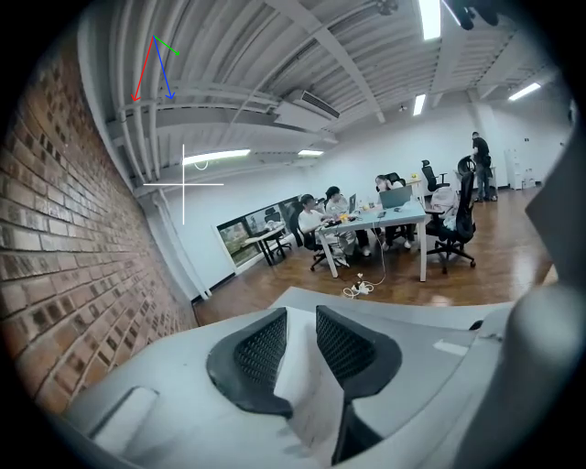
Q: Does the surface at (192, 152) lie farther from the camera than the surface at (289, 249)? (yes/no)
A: no
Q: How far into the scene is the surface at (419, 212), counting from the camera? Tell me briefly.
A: Roughly 101 cm from the viewpoint.
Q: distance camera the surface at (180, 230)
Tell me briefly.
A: Roughly 251 cm from the viewpoint.
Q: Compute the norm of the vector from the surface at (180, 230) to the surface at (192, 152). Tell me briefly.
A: Looks like 168 cm.
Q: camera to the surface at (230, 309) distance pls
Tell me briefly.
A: Maybe 202 cm.
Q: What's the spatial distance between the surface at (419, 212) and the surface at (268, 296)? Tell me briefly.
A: I get 222 cm.
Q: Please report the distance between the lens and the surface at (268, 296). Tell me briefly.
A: 206 cm from the camera.
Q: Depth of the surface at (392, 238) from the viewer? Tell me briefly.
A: Around 191 cm.
